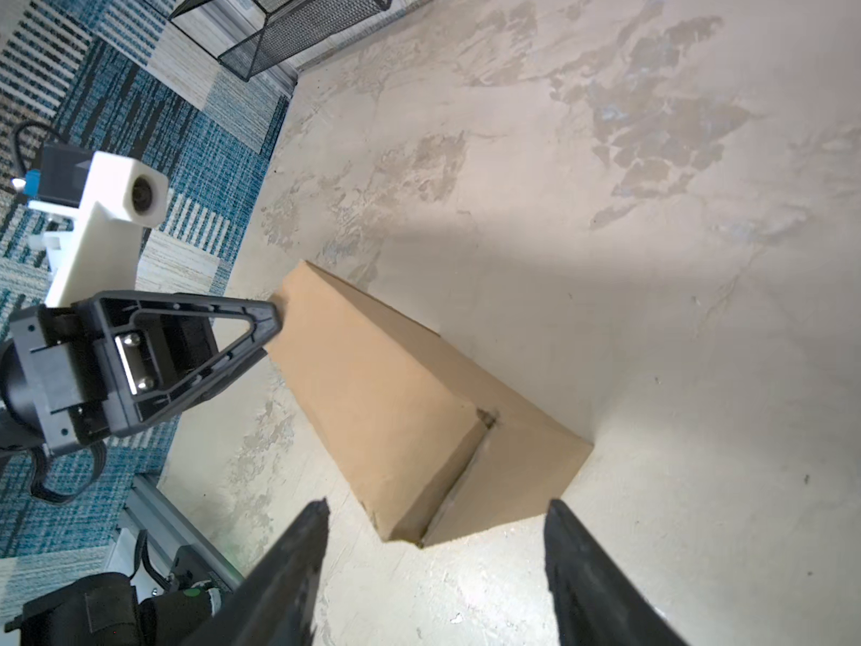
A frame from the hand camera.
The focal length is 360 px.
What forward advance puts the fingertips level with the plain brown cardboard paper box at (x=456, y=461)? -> Looks like 2.5 centimeters.
